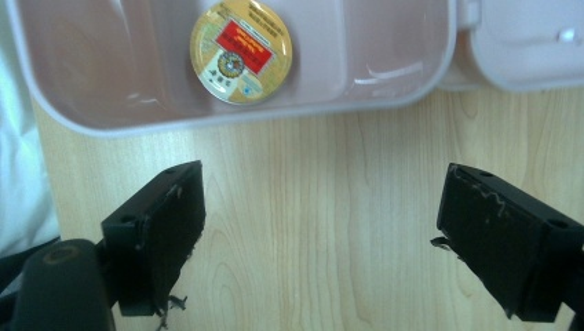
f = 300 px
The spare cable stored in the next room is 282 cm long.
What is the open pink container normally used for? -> Holding or storing things
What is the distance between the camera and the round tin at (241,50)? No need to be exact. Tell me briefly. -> Around 20 centimetres.
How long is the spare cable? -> 282 cm
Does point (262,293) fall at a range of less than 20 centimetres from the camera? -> No.
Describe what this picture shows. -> A robot gripper's two black jaws are open over a light wooden surface, with a pale pink container holding a round gold and red tin at the top.
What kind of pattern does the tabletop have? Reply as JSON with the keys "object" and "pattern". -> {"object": "tabletop", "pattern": "wood grain"}
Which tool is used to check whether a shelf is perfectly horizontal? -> A spirit level
